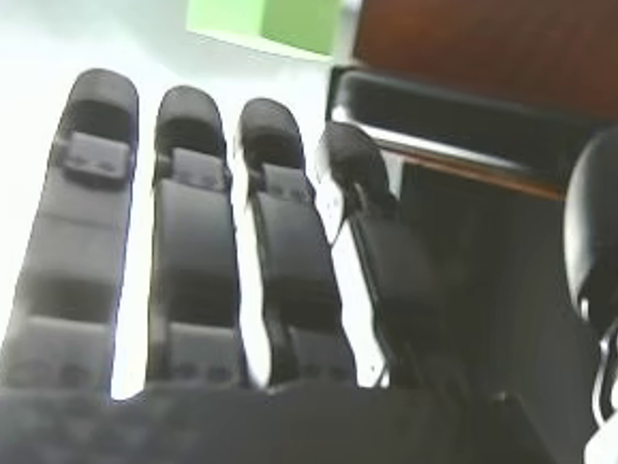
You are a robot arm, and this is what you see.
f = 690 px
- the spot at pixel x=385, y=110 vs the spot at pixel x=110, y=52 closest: the spot at pixel x=385, y=110
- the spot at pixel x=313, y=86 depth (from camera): 53.5cm
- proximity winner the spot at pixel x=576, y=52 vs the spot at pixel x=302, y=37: the spot at pixel x=576, y=52
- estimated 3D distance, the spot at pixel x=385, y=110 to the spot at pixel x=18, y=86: 27.5cm
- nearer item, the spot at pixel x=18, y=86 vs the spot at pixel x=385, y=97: the spot at pixel x=385, y=97
